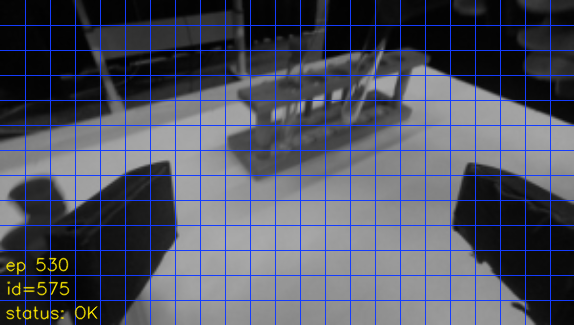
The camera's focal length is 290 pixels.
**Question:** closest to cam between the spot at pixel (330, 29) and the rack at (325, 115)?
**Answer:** Looks like the rack at (325, 115).

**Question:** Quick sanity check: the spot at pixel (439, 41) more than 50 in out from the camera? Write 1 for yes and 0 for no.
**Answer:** 0

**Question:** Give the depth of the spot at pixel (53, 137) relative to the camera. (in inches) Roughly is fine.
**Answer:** About 15 in.

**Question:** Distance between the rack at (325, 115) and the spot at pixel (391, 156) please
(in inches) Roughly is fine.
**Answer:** Estimated: 4 in.

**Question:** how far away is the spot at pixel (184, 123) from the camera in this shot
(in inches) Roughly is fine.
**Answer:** 15 in.

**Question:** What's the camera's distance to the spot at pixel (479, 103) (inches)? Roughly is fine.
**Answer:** The depth is 18 in.

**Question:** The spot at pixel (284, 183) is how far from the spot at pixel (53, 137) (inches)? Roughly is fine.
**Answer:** Best guess: 12 in.

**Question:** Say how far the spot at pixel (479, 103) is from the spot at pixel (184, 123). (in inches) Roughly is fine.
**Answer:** 17 in or so.

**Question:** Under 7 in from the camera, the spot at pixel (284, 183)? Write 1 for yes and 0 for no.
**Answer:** 0

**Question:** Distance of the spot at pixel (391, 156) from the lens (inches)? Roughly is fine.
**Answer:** It's roughly 13 in from the lens.

